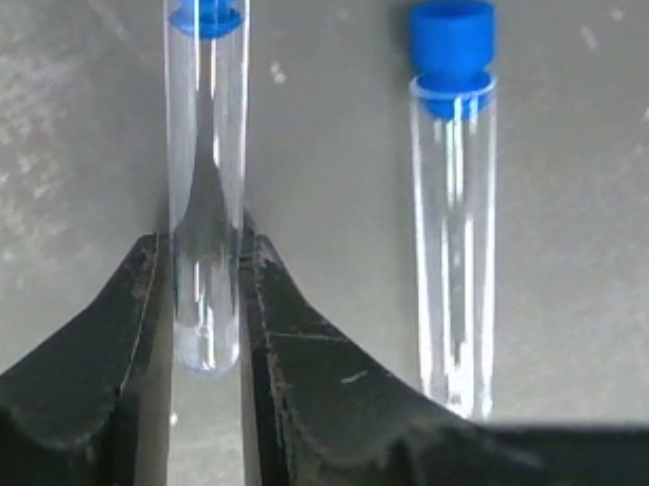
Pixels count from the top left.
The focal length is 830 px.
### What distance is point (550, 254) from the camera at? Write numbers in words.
one hundred sixty millimetres

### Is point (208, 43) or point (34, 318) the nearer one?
point (208, 43)

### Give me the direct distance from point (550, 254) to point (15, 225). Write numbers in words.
ninety-nine millimetres

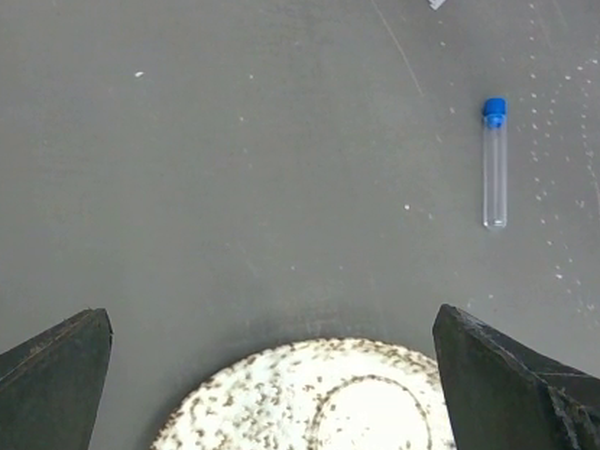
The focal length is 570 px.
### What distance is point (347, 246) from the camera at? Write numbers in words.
three hundred eighteen millimetres

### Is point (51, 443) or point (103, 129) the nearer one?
point (51, 443)

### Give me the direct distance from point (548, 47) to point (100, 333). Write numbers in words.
three hundred ninety millimetres

